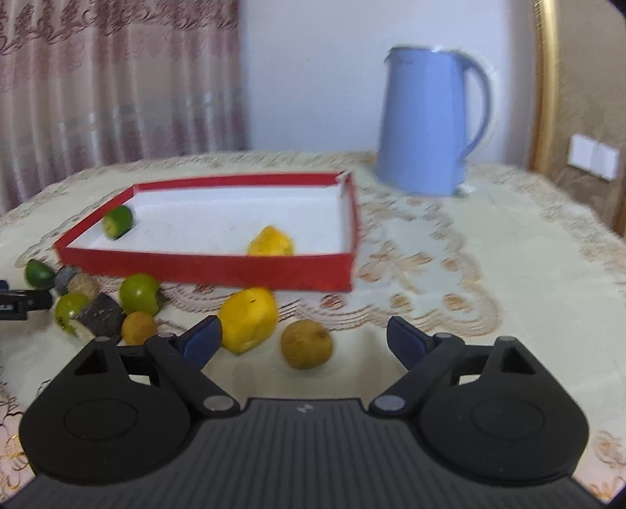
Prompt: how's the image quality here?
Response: Fairly well lit, slightly soft

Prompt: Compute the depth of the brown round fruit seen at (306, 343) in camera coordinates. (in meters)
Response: 0.155m

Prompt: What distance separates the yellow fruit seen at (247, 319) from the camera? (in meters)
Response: 0.173m

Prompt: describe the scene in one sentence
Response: A black gripper faces a table with a patterned cloth, holding a red-rimmed white tray, assorted green, yellow and brown fruit-like items, and a blue jug-shaped kettle at the back.

